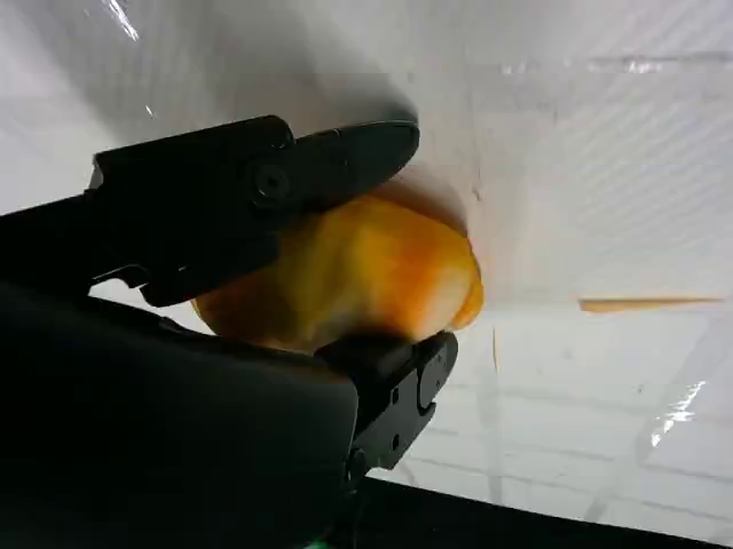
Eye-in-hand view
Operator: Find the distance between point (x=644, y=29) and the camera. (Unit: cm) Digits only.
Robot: 9
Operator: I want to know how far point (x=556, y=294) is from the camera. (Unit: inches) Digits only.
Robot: 6
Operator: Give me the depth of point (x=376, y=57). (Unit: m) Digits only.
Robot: 0.11
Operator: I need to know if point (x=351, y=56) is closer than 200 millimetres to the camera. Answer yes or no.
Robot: yes
